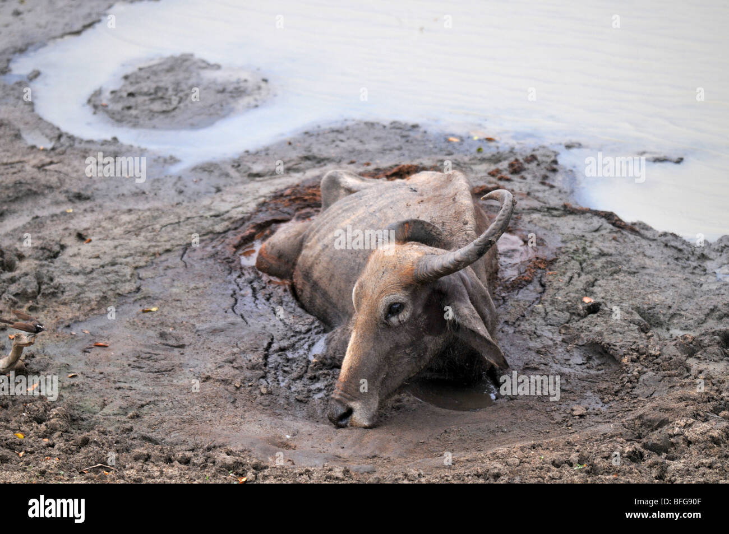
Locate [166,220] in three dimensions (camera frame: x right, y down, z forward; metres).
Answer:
(-2.21, -0.52, 8.49)

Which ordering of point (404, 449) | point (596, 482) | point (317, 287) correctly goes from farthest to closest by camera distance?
point (317, 287), point (404, 449), point (596, 482)

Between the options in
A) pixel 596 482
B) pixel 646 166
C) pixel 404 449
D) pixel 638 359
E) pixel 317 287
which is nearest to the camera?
pixel 596 482

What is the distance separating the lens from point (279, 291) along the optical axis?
23.8 feet

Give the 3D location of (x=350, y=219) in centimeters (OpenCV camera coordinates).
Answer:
(-13, -43, 692)

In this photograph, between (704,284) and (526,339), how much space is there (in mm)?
1787

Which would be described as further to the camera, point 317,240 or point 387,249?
point 317,240

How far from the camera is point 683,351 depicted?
573 centimetres

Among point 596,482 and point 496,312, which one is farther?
point 496,312

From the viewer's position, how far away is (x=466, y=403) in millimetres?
5559

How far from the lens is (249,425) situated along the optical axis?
16.9 feet

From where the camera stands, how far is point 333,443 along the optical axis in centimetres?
494

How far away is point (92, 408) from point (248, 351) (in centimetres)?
139

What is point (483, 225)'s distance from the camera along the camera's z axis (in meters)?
6.52

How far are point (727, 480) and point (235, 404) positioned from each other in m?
3.20

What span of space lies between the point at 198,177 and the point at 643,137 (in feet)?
18.9

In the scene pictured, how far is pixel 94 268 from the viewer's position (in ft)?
24.2

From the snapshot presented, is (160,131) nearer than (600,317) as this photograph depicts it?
No

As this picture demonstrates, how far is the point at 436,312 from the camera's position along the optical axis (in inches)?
212

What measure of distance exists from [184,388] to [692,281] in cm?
451

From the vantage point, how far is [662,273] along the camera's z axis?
23.0ft

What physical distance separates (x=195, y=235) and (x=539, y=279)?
11.9 feet

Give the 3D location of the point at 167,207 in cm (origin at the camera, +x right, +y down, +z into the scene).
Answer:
(-229, -69, 884)
